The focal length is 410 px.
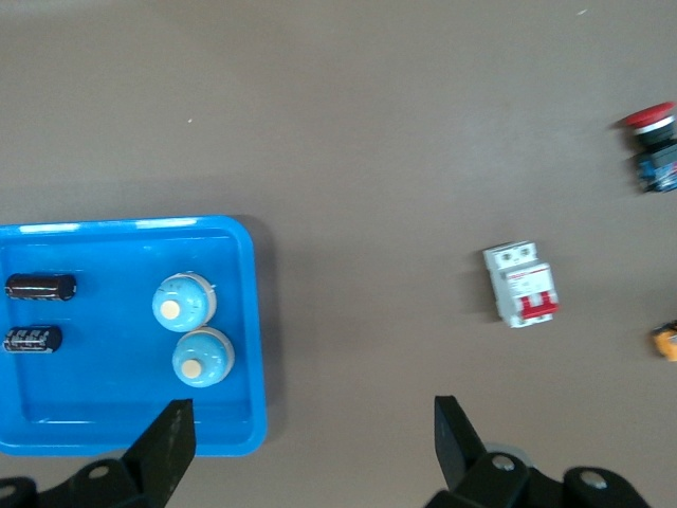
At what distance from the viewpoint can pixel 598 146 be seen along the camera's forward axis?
406mm

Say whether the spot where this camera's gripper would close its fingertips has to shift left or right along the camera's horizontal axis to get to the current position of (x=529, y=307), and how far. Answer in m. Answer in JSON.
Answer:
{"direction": "right", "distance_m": 0.179}

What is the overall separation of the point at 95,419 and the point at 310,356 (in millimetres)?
274

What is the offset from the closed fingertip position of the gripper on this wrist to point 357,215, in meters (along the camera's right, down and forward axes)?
(0.028, -0.102, 0.270)

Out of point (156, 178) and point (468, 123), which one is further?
point (156, 178)

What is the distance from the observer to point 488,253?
1.338 feet

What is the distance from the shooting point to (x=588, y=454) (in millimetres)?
446

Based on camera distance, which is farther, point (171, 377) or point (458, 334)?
point (171, 377)

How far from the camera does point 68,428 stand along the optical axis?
0.484 metres

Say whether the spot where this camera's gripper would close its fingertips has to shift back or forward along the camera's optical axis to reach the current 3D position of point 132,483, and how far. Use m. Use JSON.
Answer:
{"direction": "back", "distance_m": 0.065}

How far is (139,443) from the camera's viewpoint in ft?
0.383

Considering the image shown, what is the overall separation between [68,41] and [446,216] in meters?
0.445

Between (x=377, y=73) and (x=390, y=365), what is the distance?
0.309 m

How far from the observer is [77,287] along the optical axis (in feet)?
1.525

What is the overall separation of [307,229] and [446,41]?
0.772 feet

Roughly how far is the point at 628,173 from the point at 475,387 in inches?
10.66

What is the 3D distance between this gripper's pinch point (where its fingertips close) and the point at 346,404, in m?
0.318

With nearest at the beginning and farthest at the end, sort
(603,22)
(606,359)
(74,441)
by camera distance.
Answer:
(603,22)
(606,359)
(74,441)

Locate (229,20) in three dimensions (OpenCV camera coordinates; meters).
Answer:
(-0.116, -0.243, 0.420)

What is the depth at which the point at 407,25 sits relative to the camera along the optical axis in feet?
1.333

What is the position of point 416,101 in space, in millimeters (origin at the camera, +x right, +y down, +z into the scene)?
(76, -157, 415)

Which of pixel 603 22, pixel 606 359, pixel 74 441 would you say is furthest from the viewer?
pixel 74 441

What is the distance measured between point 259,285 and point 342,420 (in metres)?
0.180

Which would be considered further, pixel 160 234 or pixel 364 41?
pixel 160 234

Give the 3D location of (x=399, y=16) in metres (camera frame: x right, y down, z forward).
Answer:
(0.058, -0.239, 0.406)

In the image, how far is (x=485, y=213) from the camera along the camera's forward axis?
422mm

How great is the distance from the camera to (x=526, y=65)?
40.2cm
